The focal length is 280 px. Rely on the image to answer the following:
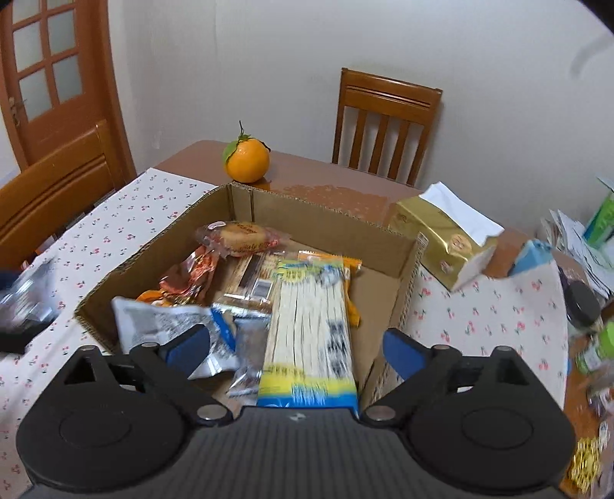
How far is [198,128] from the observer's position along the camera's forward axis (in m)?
1.460

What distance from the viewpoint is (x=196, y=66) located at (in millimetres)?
1180

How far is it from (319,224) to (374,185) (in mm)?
234

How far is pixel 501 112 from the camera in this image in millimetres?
762

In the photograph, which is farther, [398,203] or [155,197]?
[155,197]

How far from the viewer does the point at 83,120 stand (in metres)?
1.324

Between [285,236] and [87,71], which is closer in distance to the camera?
[285,236]

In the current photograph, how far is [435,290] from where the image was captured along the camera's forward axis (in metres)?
0.338

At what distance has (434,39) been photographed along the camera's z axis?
0.709 meters

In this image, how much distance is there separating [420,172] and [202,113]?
1.184 meters

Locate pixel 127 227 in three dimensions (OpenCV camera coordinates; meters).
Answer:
(-0.277, -0.057, 0.406)

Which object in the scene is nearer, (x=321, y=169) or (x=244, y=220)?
(x=244, y=220)

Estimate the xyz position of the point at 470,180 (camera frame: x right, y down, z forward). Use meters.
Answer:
(0.730, -0.348, 1.005)

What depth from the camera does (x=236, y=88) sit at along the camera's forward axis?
3.926 ft

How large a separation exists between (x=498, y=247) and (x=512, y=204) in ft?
2.746

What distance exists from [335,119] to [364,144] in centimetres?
17.3

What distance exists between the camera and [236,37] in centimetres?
100.1

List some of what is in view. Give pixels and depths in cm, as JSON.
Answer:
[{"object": "gold tissue pack", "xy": [445, 242], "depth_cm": 31.8}, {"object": "long yellow-and-blue fish-strip packet", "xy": [309, 326], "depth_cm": 23.2}, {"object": "box", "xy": [399, 246], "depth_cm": 30.7}, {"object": "orange", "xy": [246, 159], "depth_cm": 45.7}]
